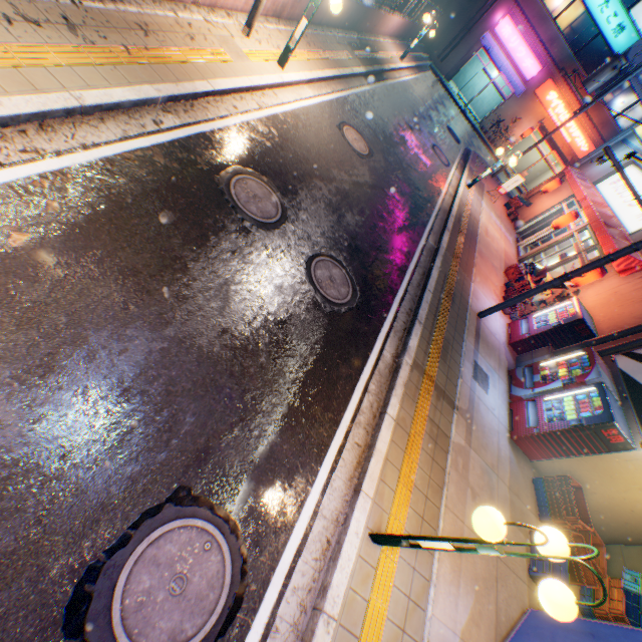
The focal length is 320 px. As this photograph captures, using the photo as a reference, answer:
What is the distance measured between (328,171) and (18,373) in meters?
7.34

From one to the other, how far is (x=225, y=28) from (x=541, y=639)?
42.4 feet

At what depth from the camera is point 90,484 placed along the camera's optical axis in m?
2.91

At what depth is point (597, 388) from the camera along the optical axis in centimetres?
707

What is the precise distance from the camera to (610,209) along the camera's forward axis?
13617 mm

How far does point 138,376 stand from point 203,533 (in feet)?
5.79

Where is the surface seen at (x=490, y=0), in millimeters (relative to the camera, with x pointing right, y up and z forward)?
(11889, 22543, 22578)

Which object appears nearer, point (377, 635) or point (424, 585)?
point (377, 635)

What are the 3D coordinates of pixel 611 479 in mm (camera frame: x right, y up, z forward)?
(6534, -3577, 7223)

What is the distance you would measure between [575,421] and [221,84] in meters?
10.1

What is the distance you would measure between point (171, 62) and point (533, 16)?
2944cm

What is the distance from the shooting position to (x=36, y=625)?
240 centimetres

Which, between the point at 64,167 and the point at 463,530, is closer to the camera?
the point at 64,167

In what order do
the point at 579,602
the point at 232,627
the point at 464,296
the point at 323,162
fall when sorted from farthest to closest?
1. the point at 464,296
2. the point at 323,162
3. the point at 232,627
4. the point at 579,602

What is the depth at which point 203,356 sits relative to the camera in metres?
4.06

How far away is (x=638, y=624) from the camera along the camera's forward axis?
6.09 m

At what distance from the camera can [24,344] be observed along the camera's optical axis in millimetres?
3025

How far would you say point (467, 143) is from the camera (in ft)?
72.3

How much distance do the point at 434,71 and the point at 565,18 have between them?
28.6 feet

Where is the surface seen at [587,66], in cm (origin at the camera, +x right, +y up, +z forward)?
(1929, 1842, 2325)

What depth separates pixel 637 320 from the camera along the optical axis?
8.62 metres

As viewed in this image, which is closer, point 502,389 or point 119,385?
point 119,385

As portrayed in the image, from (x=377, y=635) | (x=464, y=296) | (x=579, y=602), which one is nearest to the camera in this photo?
(x=579, y=602)
